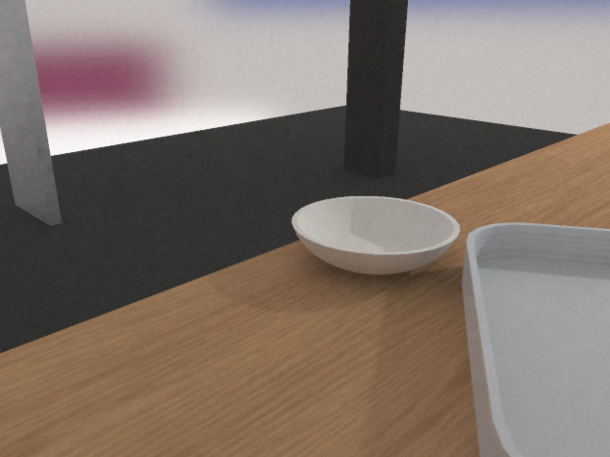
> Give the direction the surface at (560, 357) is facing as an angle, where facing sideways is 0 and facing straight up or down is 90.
90°.
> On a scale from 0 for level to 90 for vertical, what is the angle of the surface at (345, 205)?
64°.
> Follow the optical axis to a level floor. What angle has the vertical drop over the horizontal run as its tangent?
21°.
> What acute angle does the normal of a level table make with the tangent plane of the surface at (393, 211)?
33°.
